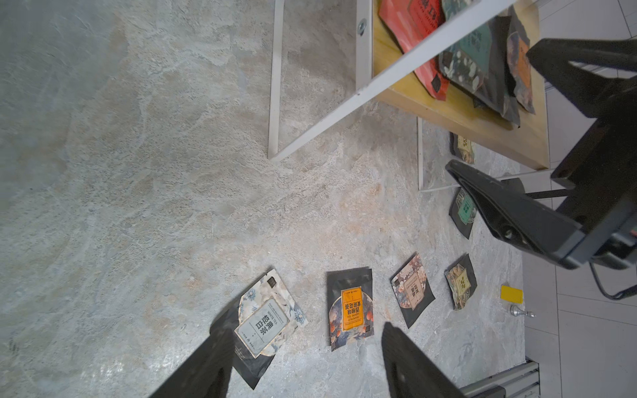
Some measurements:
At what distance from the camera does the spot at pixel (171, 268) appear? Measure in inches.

About 8.2 inches.

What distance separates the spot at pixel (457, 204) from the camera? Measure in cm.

About 44.6 centimeters.

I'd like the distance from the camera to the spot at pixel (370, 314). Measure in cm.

About 31.9 centimeters.

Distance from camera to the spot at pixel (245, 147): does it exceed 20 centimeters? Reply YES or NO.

YES.

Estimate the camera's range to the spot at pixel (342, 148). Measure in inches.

About 12.5 inches.

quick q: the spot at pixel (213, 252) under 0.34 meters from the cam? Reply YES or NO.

YES.

